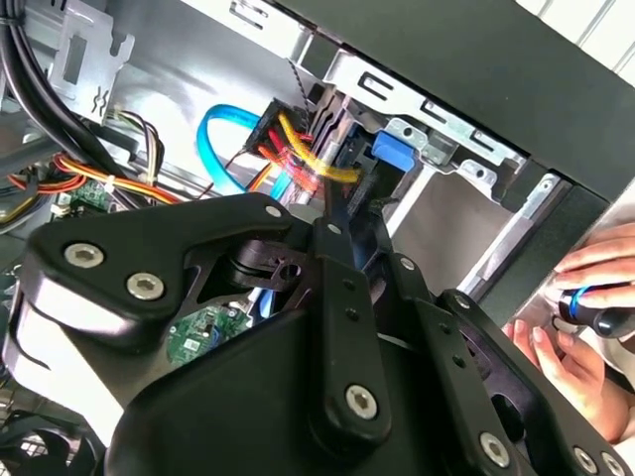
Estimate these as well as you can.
I'm trying to tell which is farther from the camera, the point at <262, 249> or the point at <346, 127>. The point at <346, 127>
Please tell me the depth of the point at <538, 421> as seen from the camera. About 3.4 inches
how far away is the point at <583, 182> from the camera in this shot About 5.8 inches
Given the point at <367, 266> and the point at <413, 242>, return the one farther from the camera. The point at <413, 242>
Is the point at <334, 148> at less than 10 inches from the camera? Yes or no? Yes
Measure the straight-line distance from the point at <346, 127> to the point at <583, 182>. About 3.7 inches
How far off is the point at <413, 242> from the point at <367, 266>? About 6.1 inches
